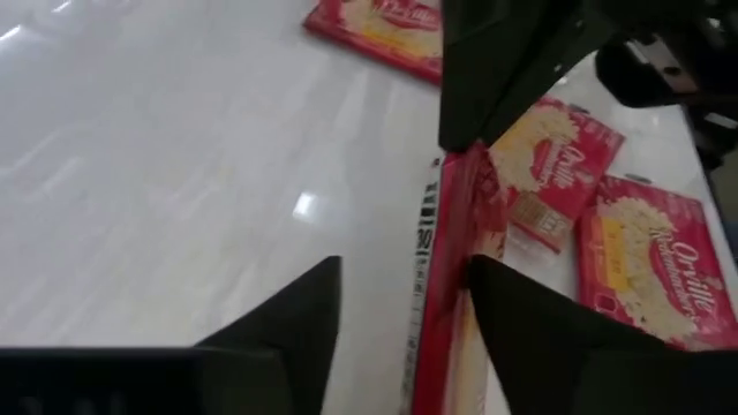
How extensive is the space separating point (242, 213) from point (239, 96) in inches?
4.26

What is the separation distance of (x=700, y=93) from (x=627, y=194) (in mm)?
192

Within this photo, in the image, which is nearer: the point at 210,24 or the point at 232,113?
the point at 232,113

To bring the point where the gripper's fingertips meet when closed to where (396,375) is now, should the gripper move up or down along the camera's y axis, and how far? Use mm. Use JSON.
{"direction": "down", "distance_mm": 74}

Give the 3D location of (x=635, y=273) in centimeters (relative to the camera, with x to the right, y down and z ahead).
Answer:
(18.6, 4.4, 26.0)

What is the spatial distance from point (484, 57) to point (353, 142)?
0.190 m

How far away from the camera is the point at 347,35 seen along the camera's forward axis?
347 millimetres

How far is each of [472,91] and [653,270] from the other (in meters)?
0.241

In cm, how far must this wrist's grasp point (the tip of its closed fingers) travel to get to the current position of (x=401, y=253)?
14.3

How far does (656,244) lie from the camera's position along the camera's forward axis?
27.8 centimetres

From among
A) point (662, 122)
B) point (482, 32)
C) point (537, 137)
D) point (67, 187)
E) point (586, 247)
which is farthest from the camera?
point (662, 122)

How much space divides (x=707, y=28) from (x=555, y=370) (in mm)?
132

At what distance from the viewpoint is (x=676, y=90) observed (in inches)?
5.71

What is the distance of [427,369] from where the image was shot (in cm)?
9.3

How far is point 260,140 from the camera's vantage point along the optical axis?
277 mm

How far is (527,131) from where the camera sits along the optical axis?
0.320 metres

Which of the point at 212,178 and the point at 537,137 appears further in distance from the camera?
the point at 537,137

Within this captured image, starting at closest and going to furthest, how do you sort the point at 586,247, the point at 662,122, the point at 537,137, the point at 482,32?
the point at 482,32 < the point at 586,247 < the point at 537,137 < the point at 662,122

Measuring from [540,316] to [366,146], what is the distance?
23.8 cm

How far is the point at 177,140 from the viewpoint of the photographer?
262mm

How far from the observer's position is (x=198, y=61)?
30.6 cm

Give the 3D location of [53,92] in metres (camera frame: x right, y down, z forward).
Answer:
(-0.225, -0.084, 0.261)

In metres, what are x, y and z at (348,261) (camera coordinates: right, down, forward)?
(-0.015, 0.032, 0.241)

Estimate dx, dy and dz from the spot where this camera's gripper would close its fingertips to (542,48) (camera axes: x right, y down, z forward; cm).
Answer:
(4.1, -6.8, 0.2)

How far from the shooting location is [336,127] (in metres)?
0.299

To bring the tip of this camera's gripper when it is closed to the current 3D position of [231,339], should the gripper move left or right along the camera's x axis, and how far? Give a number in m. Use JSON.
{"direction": "left", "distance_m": 0.033}
